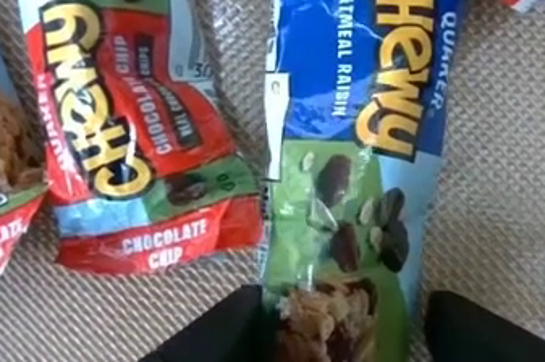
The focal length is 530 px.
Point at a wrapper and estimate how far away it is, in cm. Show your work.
Position in the image: (152, 181)
Edges: (40, 106), (211, 79)
Size in pixels = sqrt((211 - 40)**2 + (106 - 79)**2) = 173 px
Real size ~ 3.2 cm
Distance = focal length * real size / size in pixels = 530 * 3.2 / 173 = 9.8 cm
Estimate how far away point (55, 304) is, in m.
0.118
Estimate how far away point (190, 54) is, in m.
0.104
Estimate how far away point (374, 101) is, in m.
0.093
